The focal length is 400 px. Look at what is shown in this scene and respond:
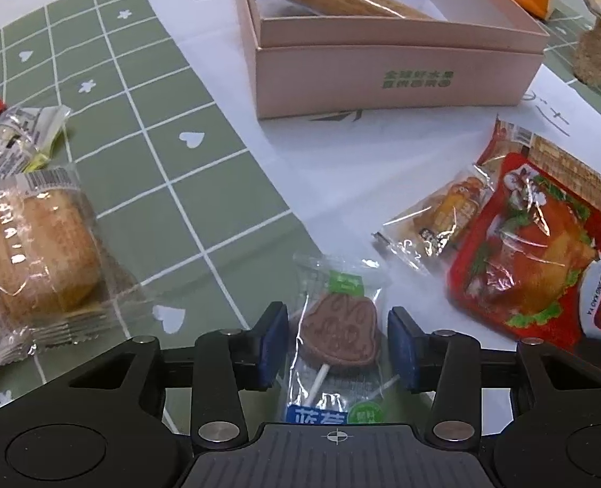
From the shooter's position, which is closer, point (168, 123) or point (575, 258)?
point (575, 258)

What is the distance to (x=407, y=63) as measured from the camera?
0.214 metres

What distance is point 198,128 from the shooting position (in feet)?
0.746

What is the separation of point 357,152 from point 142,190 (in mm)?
123

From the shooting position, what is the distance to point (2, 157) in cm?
19.2

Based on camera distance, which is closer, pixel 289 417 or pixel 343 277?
pixel 289 417

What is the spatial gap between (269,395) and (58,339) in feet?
0.303

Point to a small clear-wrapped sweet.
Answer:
(441, 214)

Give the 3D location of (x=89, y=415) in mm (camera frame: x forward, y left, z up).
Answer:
(64, 41, -33)

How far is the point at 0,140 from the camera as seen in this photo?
0.197 metres

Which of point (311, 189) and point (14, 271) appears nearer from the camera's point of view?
point (14, 271)

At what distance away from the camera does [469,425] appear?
61mm

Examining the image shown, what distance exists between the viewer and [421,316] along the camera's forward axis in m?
0.177

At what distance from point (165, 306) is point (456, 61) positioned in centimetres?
22.0

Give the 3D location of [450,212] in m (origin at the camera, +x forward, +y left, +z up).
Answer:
(0.185, -0.073, 0.015)

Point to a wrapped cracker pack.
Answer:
[569,167]

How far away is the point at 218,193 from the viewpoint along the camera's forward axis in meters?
0.205

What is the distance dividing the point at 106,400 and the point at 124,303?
112mm

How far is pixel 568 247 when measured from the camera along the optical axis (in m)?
0.165
